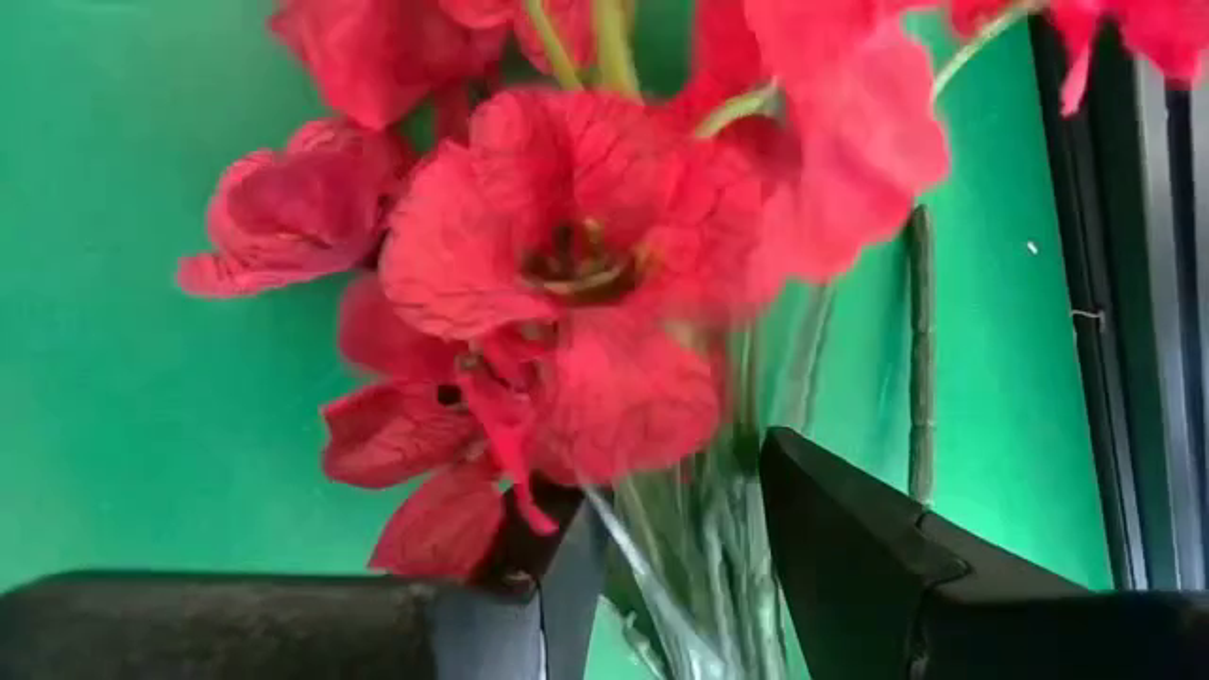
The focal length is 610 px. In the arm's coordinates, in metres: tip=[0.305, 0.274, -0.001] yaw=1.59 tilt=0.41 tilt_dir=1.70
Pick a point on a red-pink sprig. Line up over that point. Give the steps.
Red-pink sprig: at (569, 248)
Spot straight below the gripper: (667, 452)
Error right in the picture ≈ -0.021 m
Error up in the picture ≈ 0.039 m
Picture right, in the arm's axes = (cos(yaw), sin(yaw)) = (cos(1.59), sin(1.59)) = (-0.019, 1.000)
Picture up, in the arm's axes = (-sin(yaw), cos(yaw)) = (-1.000, -0.019)
Move = error right × picture right + error up × picture up = -0.021 × (-0.019, 1.000) + 0.039 × (-1.000, -0.019) = (-0.039, -0.022) m
Goal = tip + move = (0.305, 0.274) + (-0.039, -0.022) = (0.266, 0.252) m
Length of the move = √((-0.039)² + (-0.022)²) = 0.045 m
Already lined up (within 0.02 m)? 0.045 ≥ 0.02, so no
